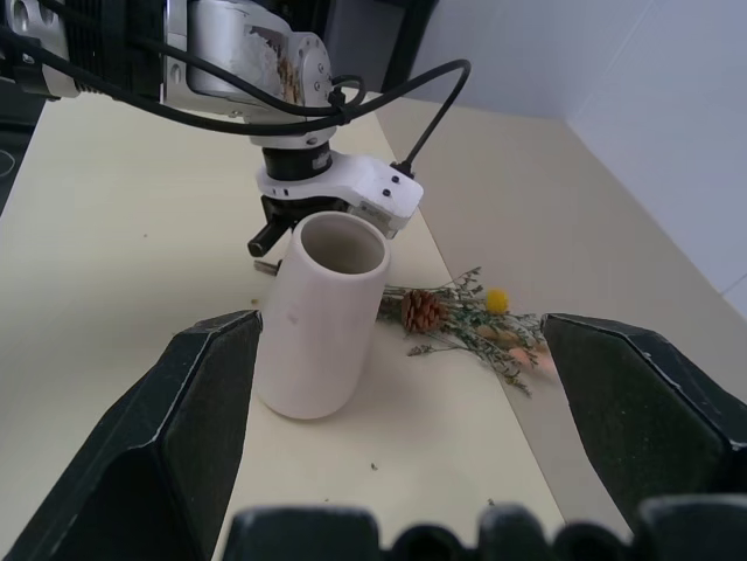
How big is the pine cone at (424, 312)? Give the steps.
Real size ≈ 3.6 cm
Edges: (424, 291), (424, 331)
Apparent size = 331 - 291 = 40 px
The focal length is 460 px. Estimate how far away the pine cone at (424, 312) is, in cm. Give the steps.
Depth = focal length · real size / apparent size = 460 · 3.6 / 40 = 41.4 cm
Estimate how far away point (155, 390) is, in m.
0.065
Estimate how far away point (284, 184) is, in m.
0.311
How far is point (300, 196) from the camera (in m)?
0.313
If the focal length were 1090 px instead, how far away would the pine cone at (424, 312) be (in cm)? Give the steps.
Depth = focal length · real size / apparent size = 1090 · 3.6 / 40 = 98.1 cm
